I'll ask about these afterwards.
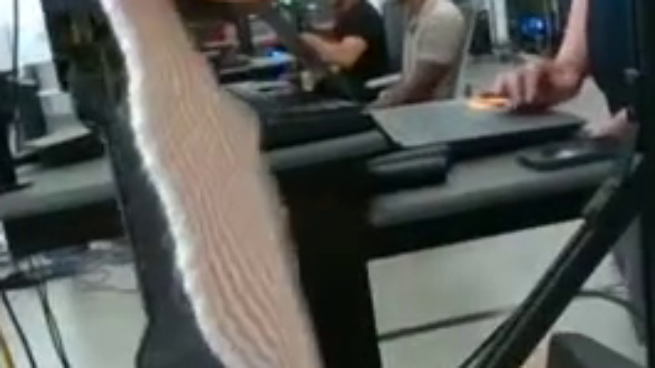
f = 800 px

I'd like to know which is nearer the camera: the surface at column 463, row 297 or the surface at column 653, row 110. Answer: The surface at column 653, row 110
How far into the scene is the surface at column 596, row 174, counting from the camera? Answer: Roughly 0.881 m
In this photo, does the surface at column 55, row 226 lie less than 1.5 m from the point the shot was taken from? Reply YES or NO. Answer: YES
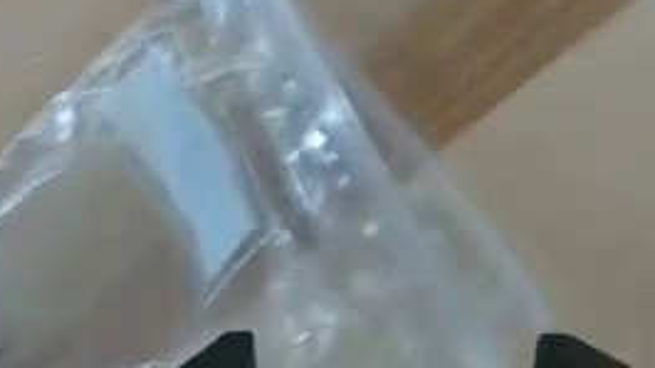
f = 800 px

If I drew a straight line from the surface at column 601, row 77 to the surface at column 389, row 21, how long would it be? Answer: Roughly 0.039 m
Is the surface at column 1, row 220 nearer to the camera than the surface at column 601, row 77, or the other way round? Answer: The surface at column 601, row 77
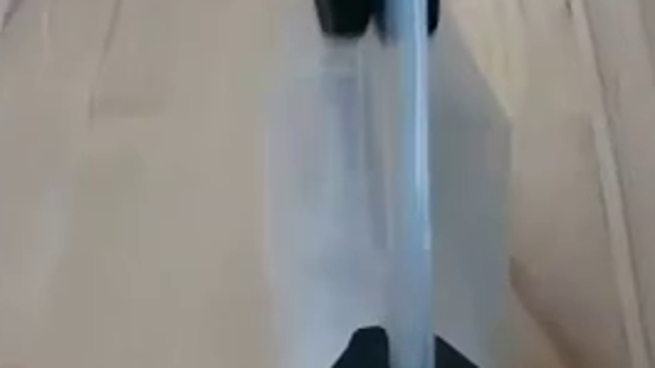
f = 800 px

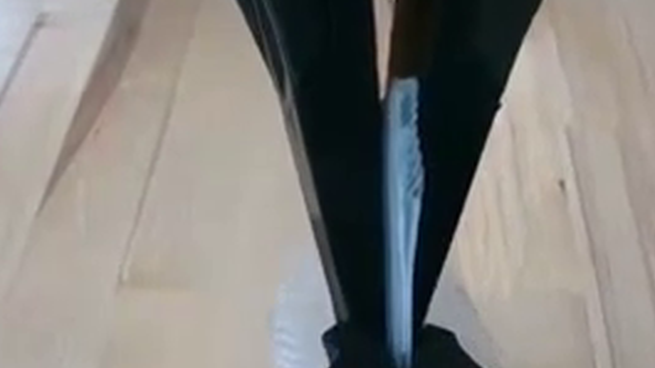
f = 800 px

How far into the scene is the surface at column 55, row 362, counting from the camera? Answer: Roughly 0.304 m
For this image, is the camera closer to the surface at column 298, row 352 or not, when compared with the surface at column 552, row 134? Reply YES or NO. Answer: YES
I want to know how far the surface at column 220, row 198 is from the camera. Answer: Roughly 0.353 m
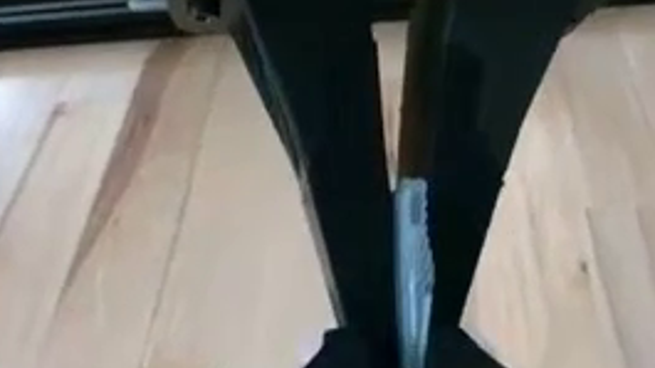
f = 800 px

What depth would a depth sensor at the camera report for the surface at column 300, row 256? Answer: Roughly 0.360 m
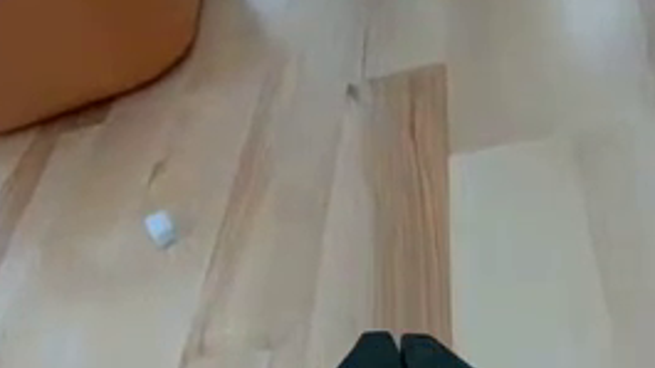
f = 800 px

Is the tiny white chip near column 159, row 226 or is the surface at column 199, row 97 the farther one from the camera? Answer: The surface at column 199, row 97
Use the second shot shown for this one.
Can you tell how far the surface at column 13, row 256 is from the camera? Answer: Roughly 0.177 m
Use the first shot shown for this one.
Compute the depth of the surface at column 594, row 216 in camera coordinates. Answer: Roughly 0.565 m
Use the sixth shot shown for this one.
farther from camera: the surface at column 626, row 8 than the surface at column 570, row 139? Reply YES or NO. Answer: YES
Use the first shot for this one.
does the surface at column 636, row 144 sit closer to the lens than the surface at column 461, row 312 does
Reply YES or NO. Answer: YES
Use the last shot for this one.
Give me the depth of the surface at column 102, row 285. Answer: Roughly 0.318 m
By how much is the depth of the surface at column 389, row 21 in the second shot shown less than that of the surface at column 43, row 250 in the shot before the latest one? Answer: 0.230 m
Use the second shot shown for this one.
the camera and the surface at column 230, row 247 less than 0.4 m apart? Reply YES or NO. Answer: YES
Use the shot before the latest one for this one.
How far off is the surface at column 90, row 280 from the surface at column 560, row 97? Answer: Roughly 0.253 m
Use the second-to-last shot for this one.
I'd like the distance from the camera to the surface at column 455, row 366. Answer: Roughly 0.092 m
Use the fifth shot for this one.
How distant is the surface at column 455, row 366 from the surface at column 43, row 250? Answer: Roughly 0.325 m
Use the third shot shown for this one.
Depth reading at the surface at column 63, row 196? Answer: Roughly 0.284 m
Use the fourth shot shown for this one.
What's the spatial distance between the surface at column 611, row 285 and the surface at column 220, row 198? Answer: Roughly 0.166 m
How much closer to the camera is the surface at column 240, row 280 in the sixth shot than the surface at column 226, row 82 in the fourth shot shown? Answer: 0.113 m
